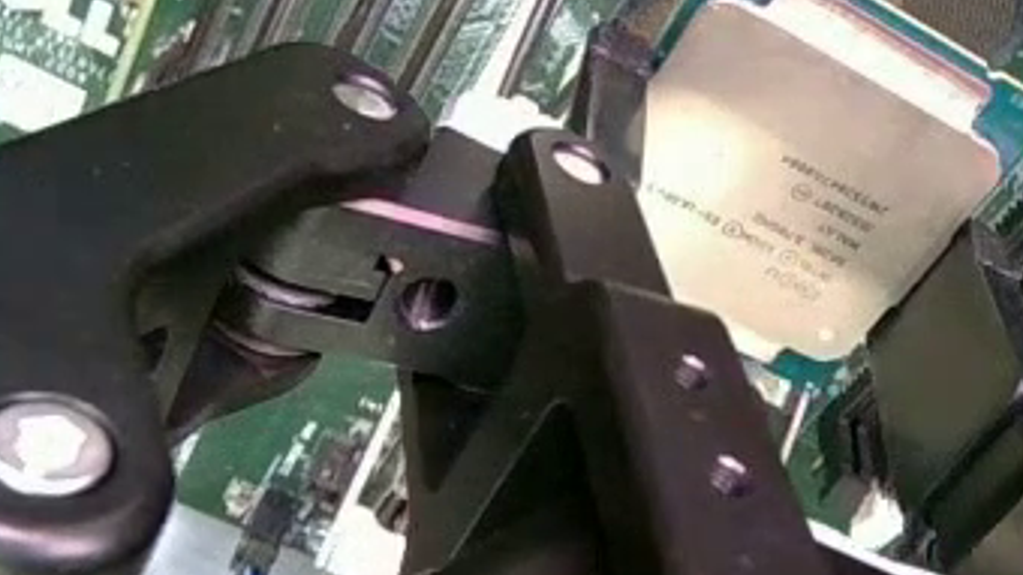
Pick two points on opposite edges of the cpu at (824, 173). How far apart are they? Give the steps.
Physical span ≈ 4.3 cm
Opposite edges: (655, 72), (944, 245)
Span in the image = sqrt((944 - 655)^2 + (245 - 72)^2) = 337 px
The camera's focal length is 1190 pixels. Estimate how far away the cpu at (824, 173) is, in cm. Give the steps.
Distance = focal length * physical span / span in the image = 1190 * 4.3 / 337 = 15.2 cm
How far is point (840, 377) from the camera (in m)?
0.212
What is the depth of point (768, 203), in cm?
14.8
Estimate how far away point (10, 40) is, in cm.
17.6
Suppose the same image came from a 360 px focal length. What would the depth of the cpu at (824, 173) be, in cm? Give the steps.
Distance = focal length * physical span / span in the image = 360 * 4.3 / 337 = 4.6 cm
